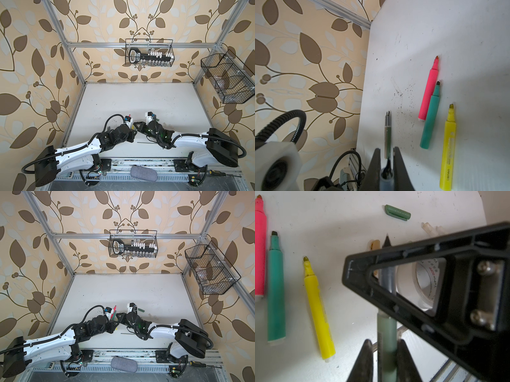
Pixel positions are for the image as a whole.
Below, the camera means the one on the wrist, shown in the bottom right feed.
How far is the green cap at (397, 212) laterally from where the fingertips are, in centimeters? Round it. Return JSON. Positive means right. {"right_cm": 3}
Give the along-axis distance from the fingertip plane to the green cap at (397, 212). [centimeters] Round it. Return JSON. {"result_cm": 23}
